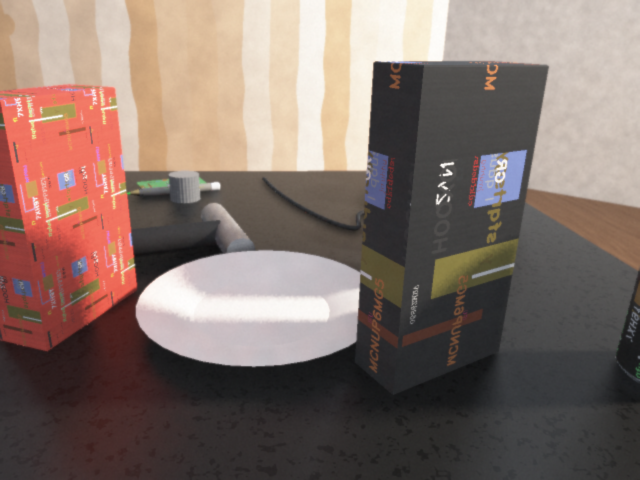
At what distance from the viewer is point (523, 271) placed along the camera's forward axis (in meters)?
0.479

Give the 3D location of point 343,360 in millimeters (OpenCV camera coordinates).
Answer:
(15, 78, 339)

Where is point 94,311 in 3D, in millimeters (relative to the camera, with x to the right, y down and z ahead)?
(-161, 51, 376)

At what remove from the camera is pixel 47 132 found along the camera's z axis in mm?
315

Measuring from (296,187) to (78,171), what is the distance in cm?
40.1

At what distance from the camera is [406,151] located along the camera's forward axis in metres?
0.261

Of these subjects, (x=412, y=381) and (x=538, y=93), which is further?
(x=412, y=381)

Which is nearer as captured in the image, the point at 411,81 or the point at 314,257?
the point at 411,81

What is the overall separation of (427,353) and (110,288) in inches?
9.23

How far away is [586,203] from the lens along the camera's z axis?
10.265 feet

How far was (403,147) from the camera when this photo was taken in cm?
26.2

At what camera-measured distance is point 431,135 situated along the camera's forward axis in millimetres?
257

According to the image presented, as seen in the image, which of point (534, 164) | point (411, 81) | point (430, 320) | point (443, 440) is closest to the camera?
point (411, 81)

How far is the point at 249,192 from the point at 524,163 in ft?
1.457

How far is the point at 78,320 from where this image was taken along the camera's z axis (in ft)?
1.188

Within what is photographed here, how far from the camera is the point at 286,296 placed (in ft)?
1.350

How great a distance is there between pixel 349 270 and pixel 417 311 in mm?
144
